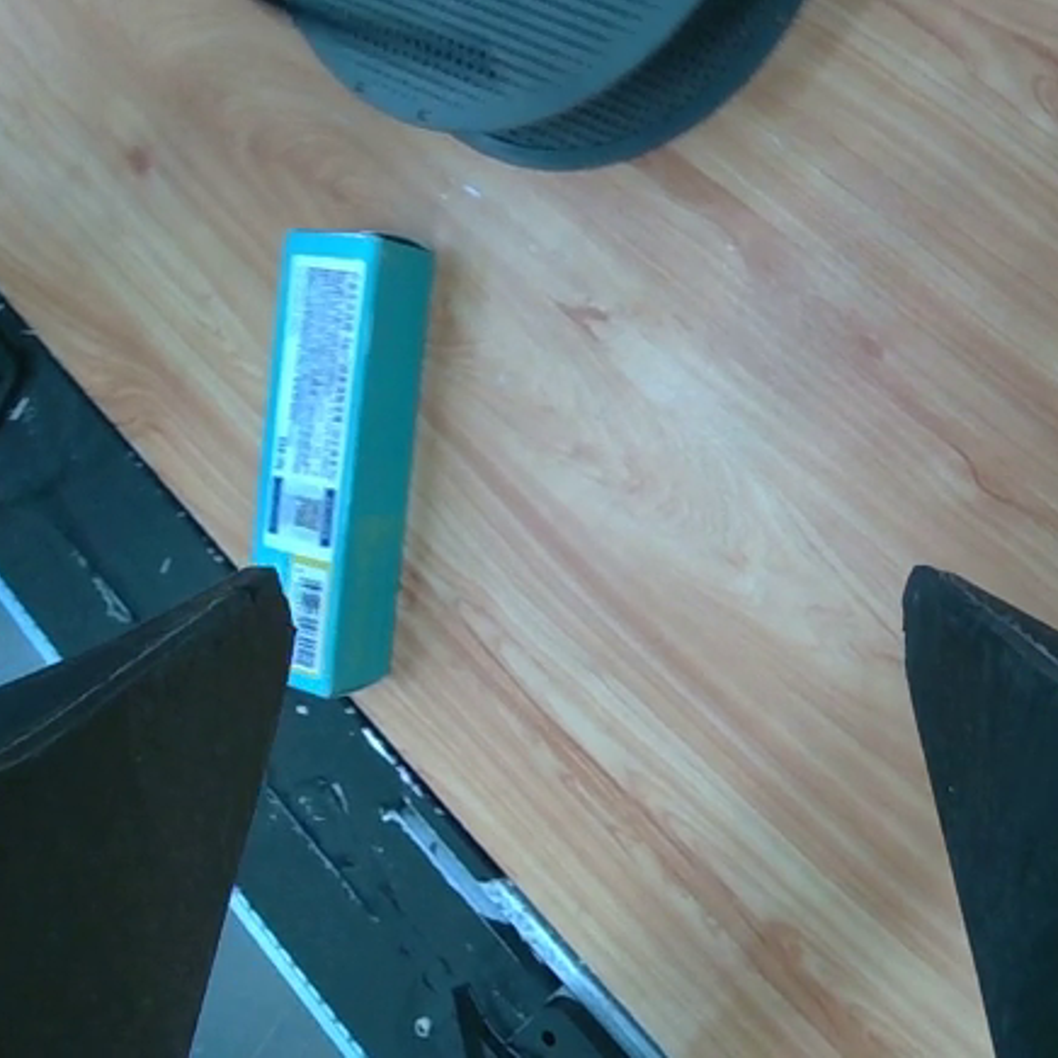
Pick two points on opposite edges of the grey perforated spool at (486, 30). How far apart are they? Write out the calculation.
Real size ≈ 17.2 cm
Endpoints: (304, 30), (782, 30)
Size in the image = 782 − 304 = 478 px
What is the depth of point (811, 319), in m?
0.367
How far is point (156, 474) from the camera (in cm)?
52.0
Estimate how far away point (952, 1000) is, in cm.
35.7
